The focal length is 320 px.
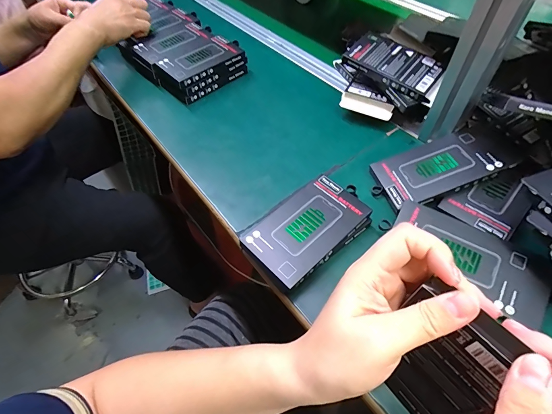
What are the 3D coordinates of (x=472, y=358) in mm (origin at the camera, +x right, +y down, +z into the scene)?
(115, 89, 186)

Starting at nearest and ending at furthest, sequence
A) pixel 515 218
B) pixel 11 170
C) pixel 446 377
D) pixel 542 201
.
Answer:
1. pixel 446 377
2. pixel 542 201
3. pixel 515 218
4. pixel 11 170

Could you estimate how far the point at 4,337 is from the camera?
0.96 m

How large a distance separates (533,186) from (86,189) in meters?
0.81

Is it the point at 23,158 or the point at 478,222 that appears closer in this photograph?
the point at 478,222

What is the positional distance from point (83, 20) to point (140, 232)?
1.397 feet

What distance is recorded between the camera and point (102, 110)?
91.4 centimetres

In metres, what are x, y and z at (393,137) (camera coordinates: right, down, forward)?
(0.172, -0.102, 0.463)

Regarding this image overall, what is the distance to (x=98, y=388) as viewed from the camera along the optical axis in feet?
0.91

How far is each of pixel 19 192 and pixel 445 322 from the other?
777mm

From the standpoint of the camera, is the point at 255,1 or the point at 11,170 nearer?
the point at 11,170

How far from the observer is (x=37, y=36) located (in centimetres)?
73.7

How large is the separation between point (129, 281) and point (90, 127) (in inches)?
21.59

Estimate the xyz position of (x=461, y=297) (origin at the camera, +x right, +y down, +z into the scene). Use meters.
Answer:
(0.102, 0.050, 0.175)

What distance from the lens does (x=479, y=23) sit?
32.6cm

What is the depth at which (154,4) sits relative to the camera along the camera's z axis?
64.5 cm

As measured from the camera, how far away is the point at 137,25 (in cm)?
55.1

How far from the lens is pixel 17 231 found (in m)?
0.67

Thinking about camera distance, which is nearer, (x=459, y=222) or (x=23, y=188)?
(x=459, y=222)

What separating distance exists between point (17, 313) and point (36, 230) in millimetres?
547

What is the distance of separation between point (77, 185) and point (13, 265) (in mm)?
225

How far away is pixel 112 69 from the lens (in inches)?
27.06

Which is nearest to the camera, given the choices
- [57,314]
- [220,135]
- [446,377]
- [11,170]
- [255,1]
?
[446,377]
